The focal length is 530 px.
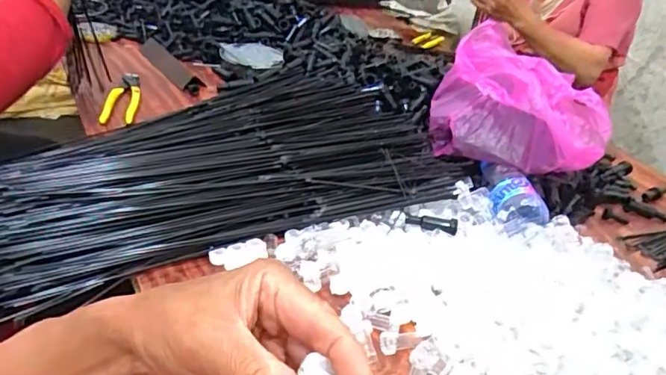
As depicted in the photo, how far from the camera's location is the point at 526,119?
0.802 m

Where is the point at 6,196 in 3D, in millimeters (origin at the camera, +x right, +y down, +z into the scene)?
(-347, 9, 566)

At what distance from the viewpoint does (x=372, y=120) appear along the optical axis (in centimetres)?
81.0

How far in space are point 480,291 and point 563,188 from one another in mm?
300

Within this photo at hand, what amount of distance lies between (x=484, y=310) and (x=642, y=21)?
1.536 meters

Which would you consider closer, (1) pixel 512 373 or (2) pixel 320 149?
(1) pixel 512 373

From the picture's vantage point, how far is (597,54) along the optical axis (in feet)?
3.959

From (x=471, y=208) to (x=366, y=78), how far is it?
14.42 inches

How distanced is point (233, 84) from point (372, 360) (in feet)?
2.013

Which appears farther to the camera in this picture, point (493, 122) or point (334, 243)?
point (493, 122)

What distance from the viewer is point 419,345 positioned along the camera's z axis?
53.9 centimetres

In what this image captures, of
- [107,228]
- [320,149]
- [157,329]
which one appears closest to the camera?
[157,329]

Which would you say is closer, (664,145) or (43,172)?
(43,172)

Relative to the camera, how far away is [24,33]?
2.053 ft

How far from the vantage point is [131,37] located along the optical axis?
3.566ft

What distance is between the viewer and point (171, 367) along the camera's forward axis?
0.250 meters

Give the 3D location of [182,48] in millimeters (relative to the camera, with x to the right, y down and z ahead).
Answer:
(-299, -277, 1059)

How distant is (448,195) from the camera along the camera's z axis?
0.732 metres

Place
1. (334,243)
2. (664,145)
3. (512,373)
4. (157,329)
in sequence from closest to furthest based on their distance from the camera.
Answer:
1. (157,329)
2. (512,373)
3. (334,243)
4. (664,145)

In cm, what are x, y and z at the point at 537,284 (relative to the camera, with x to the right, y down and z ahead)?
(23.5, 11.1, 61.2)

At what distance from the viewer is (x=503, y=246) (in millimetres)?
668

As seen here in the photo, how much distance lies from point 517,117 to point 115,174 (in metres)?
0.571

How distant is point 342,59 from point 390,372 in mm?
709
